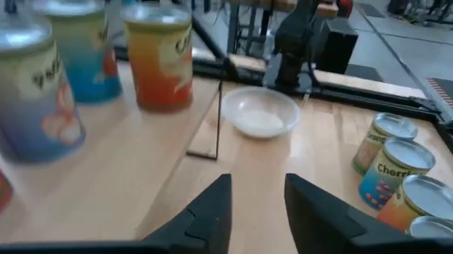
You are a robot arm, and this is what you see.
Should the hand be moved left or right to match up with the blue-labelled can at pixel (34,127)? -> My answer: left.
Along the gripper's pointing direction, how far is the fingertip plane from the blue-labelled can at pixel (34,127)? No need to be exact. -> It's 10 cm.
